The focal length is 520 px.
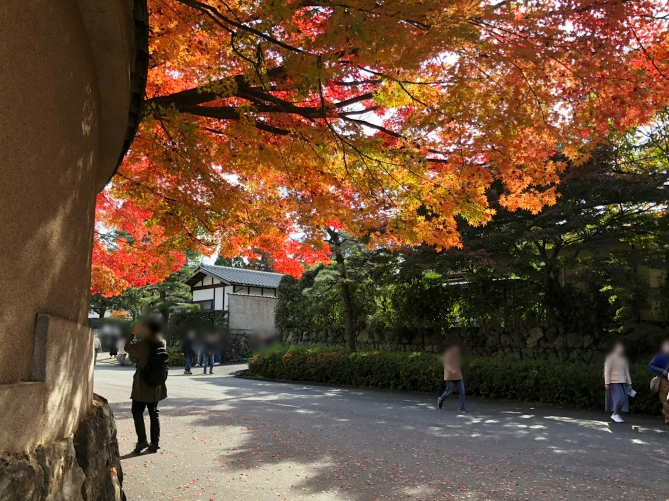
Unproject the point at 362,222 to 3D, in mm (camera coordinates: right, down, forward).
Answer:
(451, -458, 8540)

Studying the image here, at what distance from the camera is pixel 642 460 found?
6.66m

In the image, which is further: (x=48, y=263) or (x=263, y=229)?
(x=263, y=229)

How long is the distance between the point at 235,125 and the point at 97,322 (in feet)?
111

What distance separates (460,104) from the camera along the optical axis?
19.1 feet

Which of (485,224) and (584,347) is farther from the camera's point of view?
(584,347)

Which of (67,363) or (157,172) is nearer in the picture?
(67,363)

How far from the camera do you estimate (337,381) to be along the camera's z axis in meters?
17.7

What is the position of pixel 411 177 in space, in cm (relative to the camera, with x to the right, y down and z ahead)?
(105, -101, 716)

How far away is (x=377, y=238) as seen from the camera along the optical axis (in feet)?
31.8

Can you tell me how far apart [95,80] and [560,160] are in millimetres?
10583

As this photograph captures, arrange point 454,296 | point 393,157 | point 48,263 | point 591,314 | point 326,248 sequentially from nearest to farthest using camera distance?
1. point 48,263
2. point 393,157
3. point 326,248
4. point 591,314
5. point 454,296

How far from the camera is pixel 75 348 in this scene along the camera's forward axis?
9.49ft

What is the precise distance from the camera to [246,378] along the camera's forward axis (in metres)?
20.7

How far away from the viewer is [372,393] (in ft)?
49.5

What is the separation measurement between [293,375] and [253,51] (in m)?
15.3

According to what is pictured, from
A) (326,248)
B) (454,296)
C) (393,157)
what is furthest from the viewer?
(454,296)

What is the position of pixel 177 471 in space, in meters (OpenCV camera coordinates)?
(-1.80, 2.54, 5.87)

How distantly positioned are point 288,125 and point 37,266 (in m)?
4.45

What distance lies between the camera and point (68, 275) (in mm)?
2819

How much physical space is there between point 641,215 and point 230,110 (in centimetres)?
1097

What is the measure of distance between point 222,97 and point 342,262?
41.5 feet

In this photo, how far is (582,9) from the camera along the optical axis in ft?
17.5
